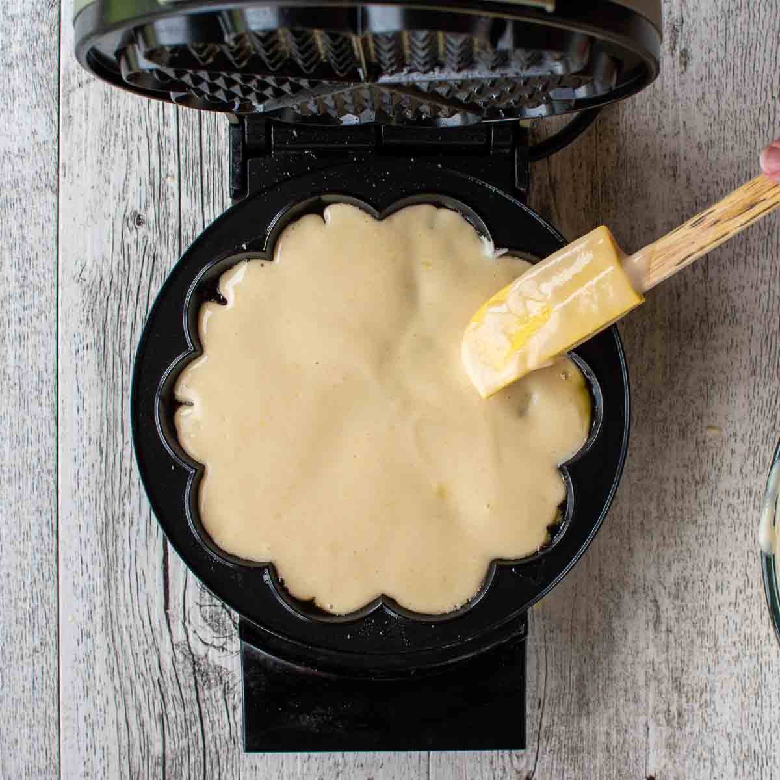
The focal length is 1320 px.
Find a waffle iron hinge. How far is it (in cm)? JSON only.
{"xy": [370, 142], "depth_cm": 58.1}
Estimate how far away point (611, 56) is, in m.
0.496
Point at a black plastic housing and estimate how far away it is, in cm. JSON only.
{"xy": [260, 584], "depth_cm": 56.9}
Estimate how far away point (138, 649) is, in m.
0.636
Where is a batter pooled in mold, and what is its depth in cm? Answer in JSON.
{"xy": [372, 416], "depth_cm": 57.4}
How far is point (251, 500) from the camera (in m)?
0.573
